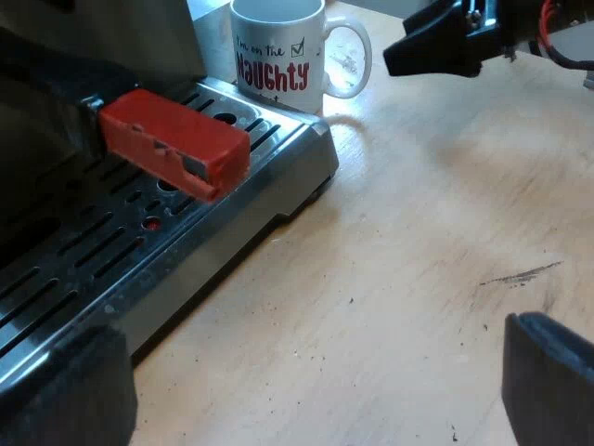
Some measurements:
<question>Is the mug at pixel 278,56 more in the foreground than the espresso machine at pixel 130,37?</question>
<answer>no</answer>
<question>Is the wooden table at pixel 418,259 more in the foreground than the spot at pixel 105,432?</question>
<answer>no</answer>
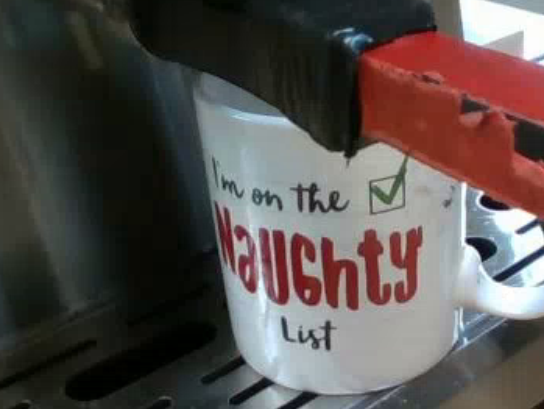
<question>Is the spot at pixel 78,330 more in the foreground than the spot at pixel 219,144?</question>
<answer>no</answer>
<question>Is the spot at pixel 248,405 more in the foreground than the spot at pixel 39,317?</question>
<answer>yes</answer>
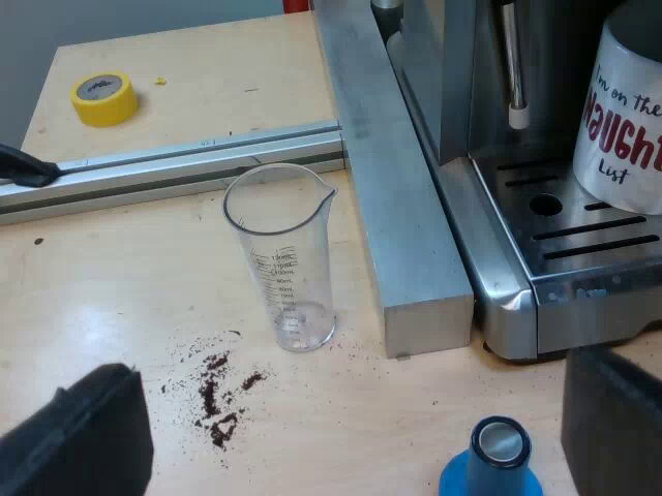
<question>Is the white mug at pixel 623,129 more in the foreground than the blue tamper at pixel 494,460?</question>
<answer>no</answer>
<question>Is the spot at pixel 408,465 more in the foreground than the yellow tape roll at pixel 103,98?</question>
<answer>yes</answer>
